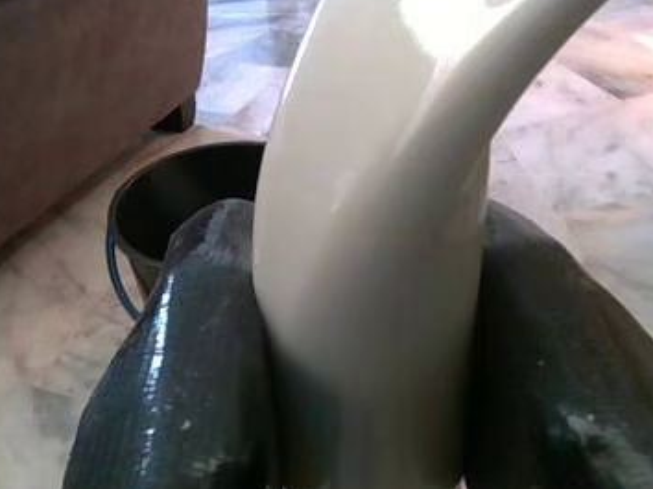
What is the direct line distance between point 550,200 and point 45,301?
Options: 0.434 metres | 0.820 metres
0.820 metres
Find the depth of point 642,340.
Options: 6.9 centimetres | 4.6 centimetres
6.9 centimetres
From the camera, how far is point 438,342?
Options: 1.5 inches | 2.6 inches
2.6 inches
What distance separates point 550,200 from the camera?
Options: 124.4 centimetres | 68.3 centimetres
124.4 centimetres
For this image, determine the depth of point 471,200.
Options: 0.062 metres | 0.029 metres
0.062 metres
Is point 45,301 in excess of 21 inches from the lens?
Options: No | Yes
Yes
